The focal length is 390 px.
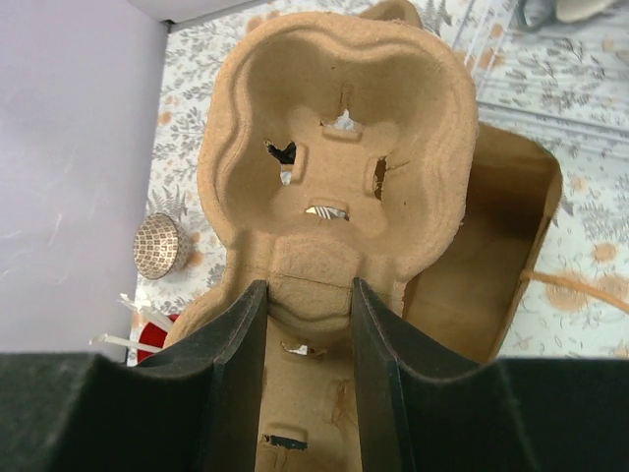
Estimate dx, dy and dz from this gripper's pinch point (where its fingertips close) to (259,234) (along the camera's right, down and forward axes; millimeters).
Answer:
(-20, -21, 3)

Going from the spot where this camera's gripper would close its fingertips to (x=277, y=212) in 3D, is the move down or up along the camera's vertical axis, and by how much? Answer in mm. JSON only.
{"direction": "up", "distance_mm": 32}

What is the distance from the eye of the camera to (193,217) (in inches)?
28.36

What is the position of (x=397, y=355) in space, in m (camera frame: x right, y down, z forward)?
(0.017, 0.023, 0.078)

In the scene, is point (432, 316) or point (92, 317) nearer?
point (432, 316)

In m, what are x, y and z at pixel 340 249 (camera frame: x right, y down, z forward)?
(0.010, 0.003, 0.149)

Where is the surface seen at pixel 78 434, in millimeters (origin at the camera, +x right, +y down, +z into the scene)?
(-21, 17, 34)

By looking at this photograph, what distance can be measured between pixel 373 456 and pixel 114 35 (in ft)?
2.975

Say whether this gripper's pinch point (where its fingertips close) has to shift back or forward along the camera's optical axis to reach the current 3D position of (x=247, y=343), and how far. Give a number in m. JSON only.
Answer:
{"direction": "back", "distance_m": 0.055}

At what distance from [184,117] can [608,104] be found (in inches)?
26.97

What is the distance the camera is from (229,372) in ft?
0.248

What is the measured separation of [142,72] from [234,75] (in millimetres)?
800

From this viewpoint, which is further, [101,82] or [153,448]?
[101,82]

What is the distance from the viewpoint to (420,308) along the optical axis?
49.0cm

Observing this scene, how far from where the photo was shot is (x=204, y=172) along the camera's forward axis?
0.486ft

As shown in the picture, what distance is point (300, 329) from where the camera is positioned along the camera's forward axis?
149mm

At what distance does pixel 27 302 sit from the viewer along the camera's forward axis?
0.645 metres

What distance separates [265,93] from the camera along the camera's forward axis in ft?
0.541

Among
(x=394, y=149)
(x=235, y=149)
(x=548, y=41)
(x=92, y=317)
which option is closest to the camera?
(x=235, y=149)

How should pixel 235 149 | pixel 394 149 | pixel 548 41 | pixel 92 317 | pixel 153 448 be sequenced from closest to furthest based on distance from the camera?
pixel 153 448
pixel 235 149
pixel 394 149
pixel 548 41
pixel 92 317

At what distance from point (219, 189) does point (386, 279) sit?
73 millimetres

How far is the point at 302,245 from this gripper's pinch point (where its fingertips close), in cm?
1.8

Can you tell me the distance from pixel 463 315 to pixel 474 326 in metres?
0.018

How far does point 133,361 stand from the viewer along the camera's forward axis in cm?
77.5

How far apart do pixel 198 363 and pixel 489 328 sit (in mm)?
449

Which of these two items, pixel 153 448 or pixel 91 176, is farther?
pixel 91 176

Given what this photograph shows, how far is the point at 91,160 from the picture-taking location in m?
0.727
